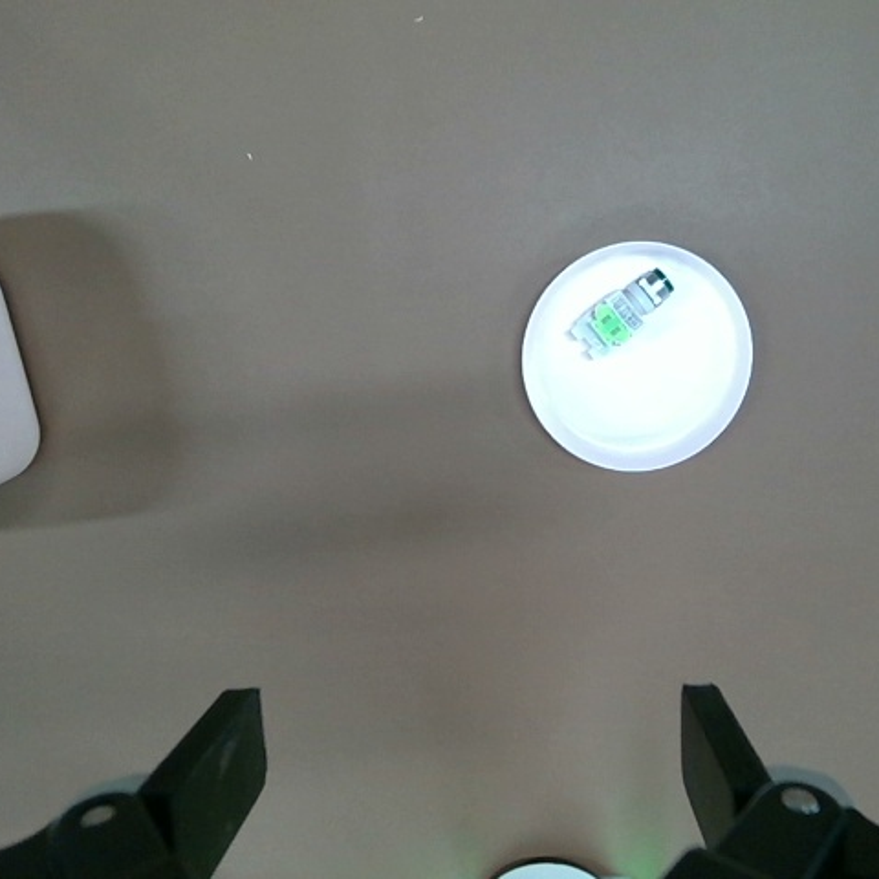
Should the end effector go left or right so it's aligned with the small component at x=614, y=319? right
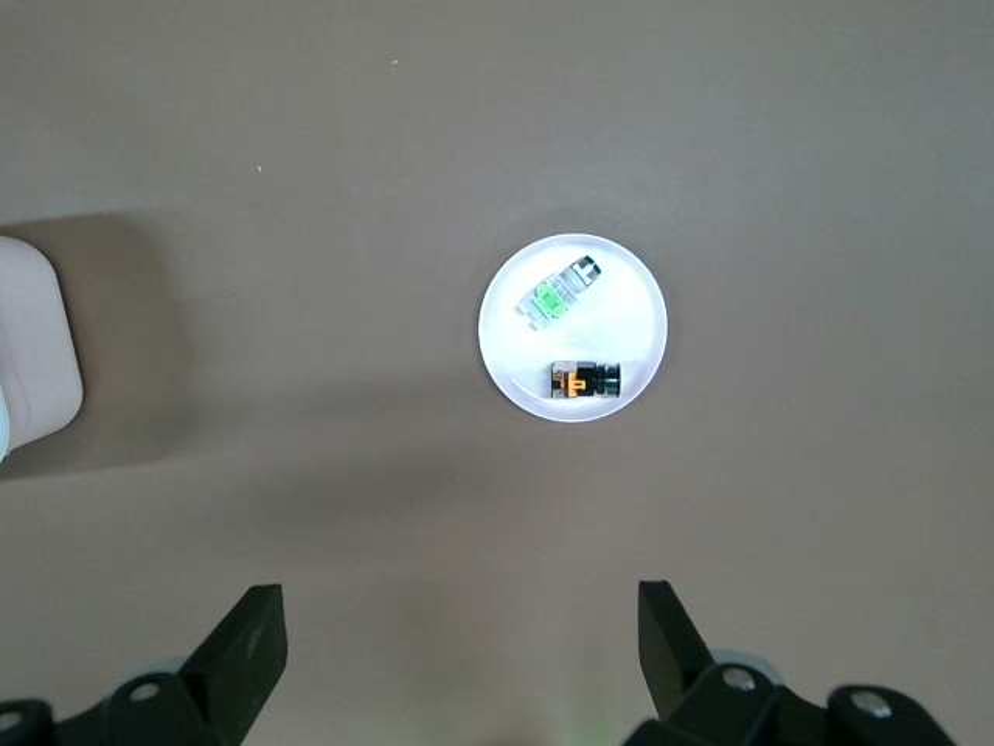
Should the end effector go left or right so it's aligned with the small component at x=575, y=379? right
